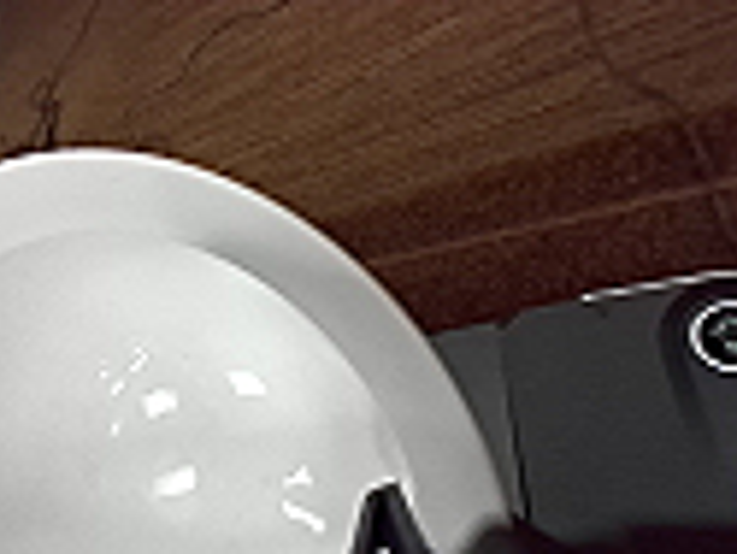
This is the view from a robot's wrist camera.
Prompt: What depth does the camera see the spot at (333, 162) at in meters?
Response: 0.995 m

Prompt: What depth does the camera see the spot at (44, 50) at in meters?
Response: 1.740 m

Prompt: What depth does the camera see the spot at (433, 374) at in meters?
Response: 0.147 m

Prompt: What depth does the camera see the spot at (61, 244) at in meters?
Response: 0.160 m

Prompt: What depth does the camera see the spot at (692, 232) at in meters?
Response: 0.680 m

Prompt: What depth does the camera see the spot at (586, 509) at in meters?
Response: 0.425 m

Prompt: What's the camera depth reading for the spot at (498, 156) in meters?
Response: 0.831 m

